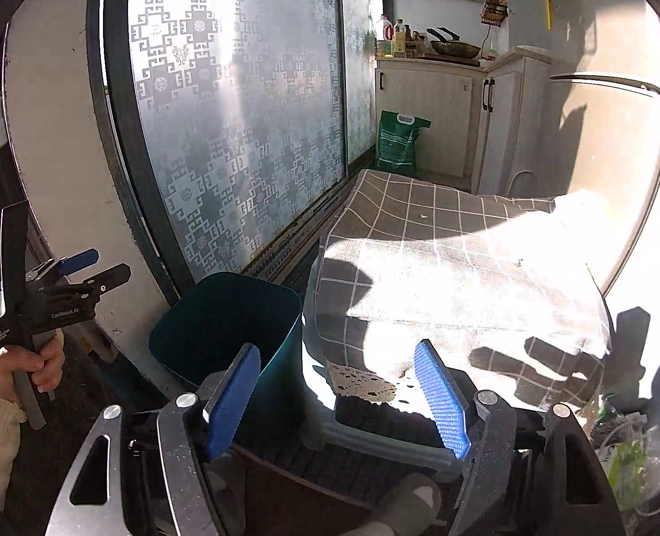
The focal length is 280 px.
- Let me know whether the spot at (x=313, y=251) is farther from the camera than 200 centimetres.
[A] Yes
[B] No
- B
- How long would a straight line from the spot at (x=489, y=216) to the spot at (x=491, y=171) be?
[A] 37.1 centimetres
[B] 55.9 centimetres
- B
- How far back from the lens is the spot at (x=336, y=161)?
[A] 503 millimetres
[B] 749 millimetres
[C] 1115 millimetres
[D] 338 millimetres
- C
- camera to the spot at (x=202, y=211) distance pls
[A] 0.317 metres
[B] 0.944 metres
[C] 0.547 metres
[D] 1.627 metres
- C
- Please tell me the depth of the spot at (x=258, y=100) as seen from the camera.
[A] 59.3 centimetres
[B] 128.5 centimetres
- A
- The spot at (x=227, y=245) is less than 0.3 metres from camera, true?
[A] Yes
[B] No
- B
